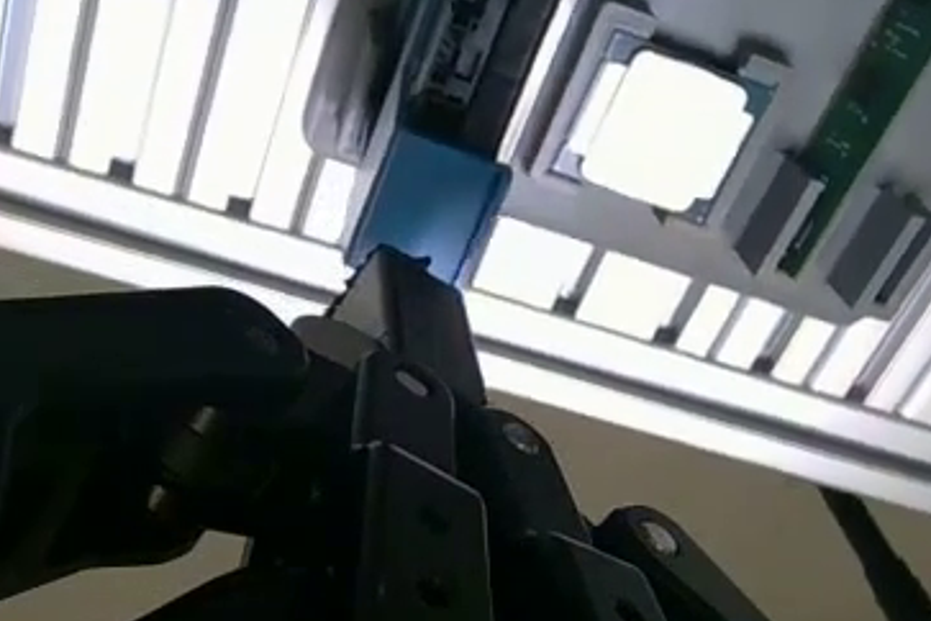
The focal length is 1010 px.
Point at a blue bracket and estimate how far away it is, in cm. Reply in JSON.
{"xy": [432, 206], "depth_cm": 16.9}
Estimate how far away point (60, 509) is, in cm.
9.3
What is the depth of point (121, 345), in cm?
9.5
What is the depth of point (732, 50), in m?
0.304
